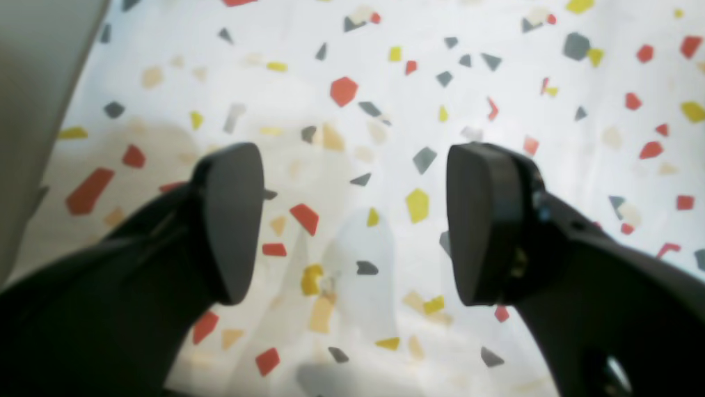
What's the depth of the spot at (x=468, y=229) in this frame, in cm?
9 centimetres.
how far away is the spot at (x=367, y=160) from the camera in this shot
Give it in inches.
6 inches, roughly.
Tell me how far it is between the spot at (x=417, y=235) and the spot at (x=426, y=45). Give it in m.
approx 0.09 metres
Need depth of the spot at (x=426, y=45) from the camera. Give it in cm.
That's 17 centimetres.
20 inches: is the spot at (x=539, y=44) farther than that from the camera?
no
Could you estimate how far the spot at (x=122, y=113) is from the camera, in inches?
6 inches or so.
